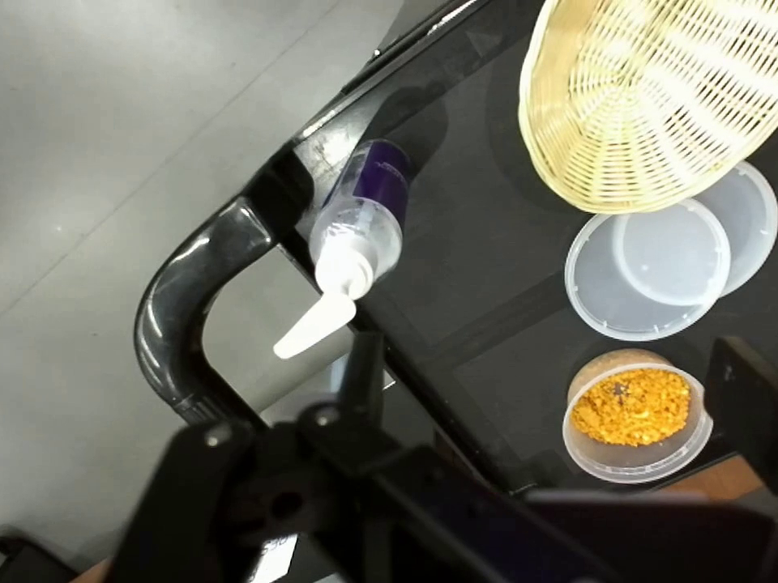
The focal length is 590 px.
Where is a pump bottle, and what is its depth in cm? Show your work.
Position in the image: (361, 211)
Edges: (307, 241), (394, 267)
Size in the image = √((394 − 307)² + (267 − 241)²) = 91 px
Physical size ≈ 4.5 cm
Distance = focal length × physical size / size in the image = 590 × 4.5 / 91 = 29.2 cm
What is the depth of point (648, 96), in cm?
40.3
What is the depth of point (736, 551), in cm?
8.4
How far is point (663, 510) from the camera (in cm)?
9.3
